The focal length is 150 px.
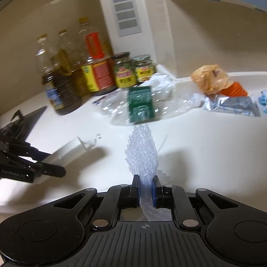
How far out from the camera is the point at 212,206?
61 millimetres

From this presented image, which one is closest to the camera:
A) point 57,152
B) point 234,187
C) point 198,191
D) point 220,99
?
point 198,191

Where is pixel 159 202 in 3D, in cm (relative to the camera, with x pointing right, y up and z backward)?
(1.6, -4.3, -9.0)

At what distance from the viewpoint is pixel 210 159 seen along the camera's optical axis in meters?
0.218

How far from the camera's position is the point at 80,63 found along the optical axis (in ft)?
1.609

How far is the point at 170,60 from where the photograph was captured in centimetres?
35.5

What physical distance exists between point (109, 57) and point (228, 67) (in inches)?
14.64

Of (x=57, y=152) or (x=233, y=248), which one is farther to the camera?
(x=57, y=152)

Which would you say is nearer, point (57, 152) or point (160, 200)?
point (160, 200)

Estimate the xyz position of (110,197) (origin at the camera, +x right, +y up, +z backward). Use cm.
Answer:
(-1.3, -3.5, -7.8)

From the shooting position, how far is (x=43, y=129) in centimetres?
45.6

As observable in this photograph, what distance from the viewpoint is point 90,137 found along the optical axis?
34.1cm

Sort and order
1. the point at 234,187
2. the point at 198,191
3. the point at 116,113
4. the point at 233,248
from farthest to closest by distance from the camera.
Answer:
1. the point at 116,113
2. the point at 234,187
3. the point at 198,191
4. the point at 233,248

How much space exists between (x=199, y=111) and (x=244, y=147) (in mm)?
139

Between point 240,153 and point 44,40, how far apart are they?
0.584 m

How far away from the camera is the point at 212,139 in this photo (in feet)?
0.817

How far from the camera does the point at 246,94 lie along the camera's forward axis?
307mm

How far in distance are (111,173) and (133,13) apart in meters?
0.508

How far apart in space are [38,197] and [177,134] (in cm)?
29.7

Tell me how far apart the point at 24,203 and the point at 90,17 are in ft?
1.958

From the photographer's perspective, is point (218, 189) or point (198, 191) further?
point (218, 189)

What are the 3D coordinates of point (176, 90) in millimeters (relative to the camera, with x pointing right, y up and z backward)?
(101, 104, -348)

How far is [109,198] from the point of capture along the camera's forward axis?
0.250 feet
